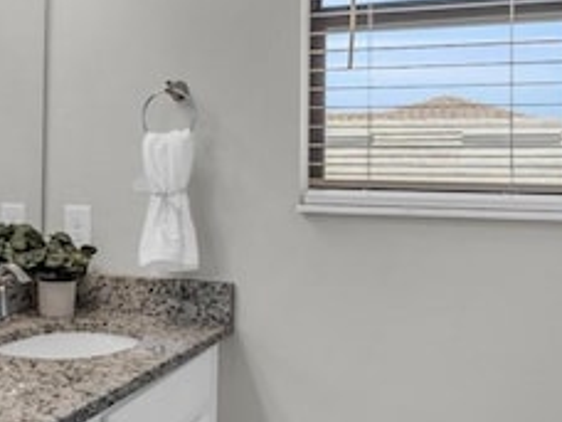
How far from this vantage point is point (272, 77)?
6.79ft

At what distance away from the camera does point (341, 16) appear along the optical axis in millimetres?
2062

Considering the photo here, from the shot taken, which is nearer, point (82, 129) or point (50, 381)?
point (50, 381)

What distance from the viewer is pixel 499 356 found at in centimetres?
198

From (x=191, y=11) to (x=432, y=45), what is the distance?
0.66 meters

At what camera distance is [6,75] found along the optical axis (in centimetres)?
207

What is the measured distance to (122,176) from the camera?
2174 mm

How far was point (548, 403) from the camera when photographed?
1956mm

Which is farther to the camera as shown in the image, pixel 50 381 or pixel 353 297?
pixel 353 297

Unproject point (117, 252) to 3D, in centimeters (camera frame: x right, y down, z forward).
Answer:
(-50, 13, 219)

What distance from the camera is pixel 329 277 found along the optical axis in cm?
205

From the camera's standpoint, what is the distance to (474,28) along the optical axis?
1.99 metres

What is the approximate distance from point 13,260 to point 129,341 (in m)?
0.41

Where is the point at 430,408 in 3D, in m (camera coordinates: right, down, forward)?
(0.35, 0.49, 2.02)

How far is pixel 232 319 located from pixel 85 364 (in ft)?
2.01

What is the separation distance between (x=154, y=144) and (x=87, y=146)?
1.00ft

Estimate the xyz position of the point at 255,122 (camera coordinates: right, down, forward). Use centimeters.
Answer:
(-8, -25, 208)

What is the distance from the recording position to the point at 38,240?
2056 mm

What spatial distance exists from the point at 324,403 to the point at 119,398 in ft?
2.55

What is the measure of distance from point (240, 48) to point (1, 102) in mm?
713
